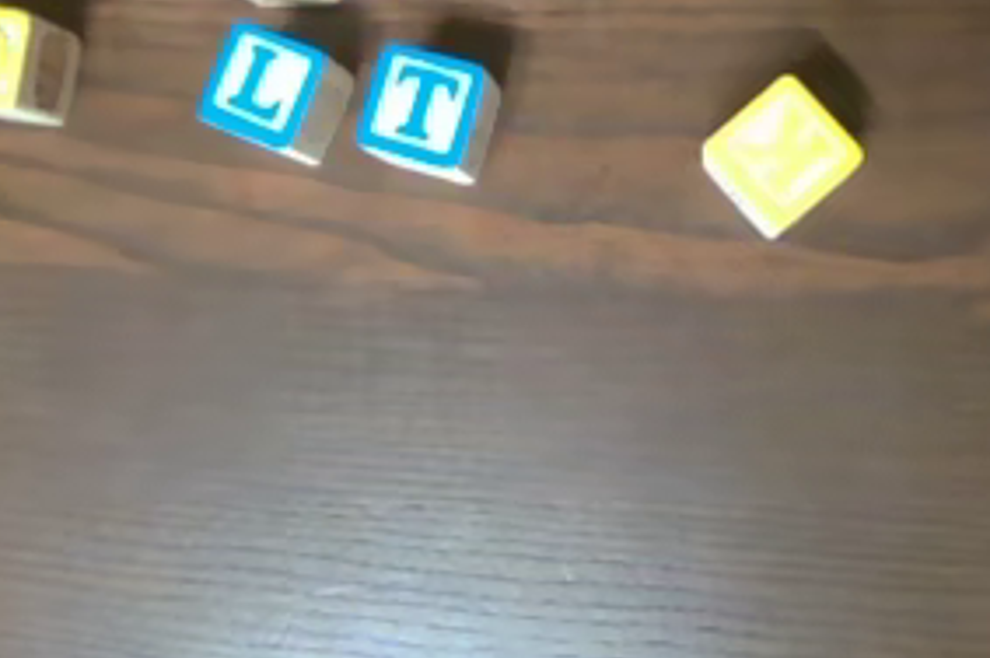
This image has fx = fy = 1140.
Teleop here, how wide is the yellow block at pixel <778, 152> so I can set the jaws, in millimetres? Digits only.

31

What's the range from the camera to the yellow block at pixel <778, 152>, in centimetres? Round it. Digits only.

29

